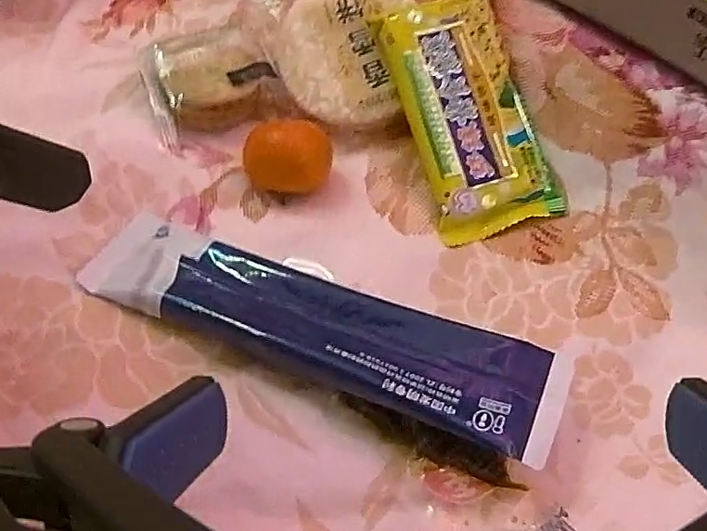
[request] The tangerine located at (288, 156) less wide than 0.017 m?
[reply] No.
[request] What distance separates the long blue packet located at (330, 330) from the camera? (in m)
[reply] 0.212 m.
